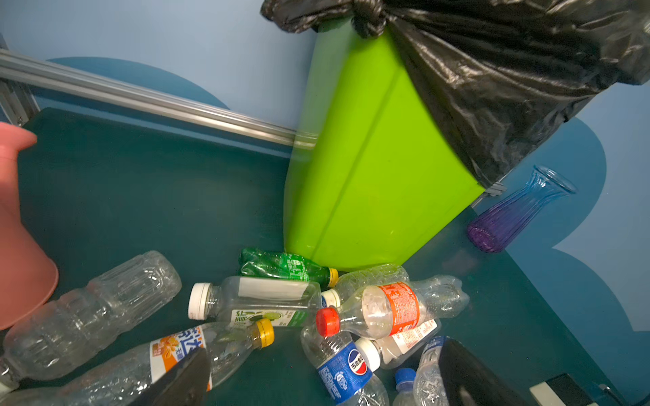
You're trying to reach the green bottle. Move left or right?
left
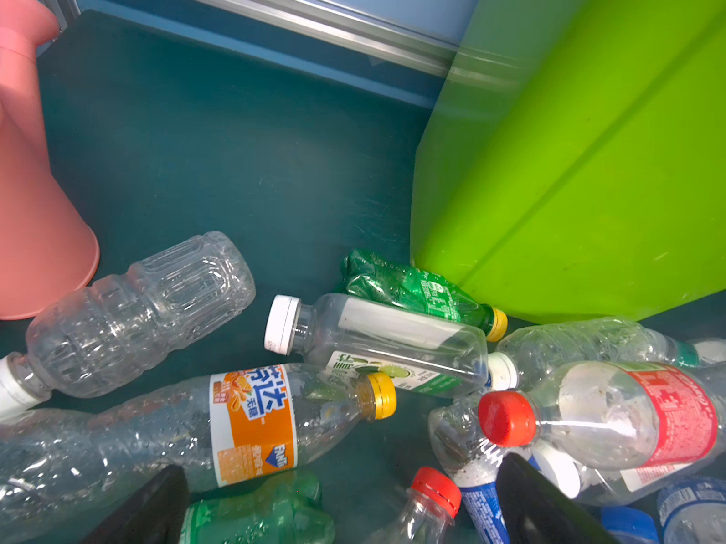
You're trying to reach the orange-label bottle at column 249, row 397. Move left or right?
left
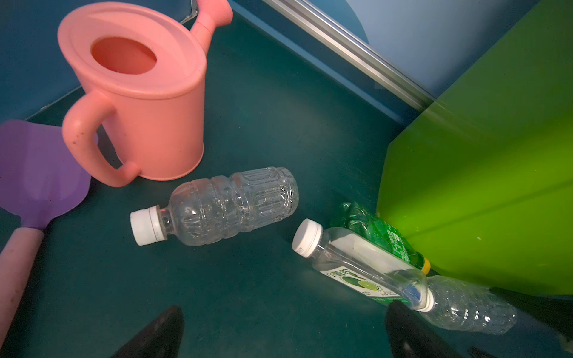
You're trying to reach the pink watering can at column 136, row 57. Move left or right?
left
